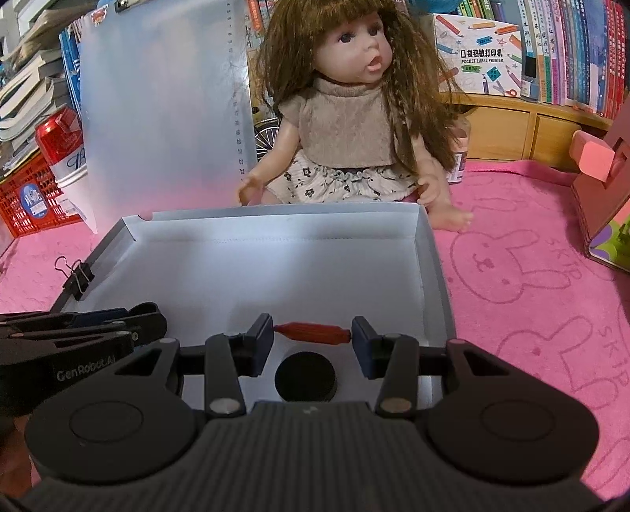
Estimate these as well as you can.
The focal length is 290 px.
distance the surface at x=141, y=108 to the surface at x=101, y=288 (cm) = 20.4
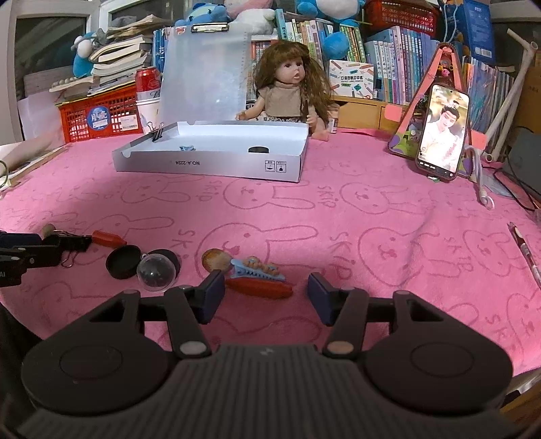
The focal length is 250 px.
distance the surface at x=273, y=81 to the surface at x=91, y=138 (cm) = 60.8
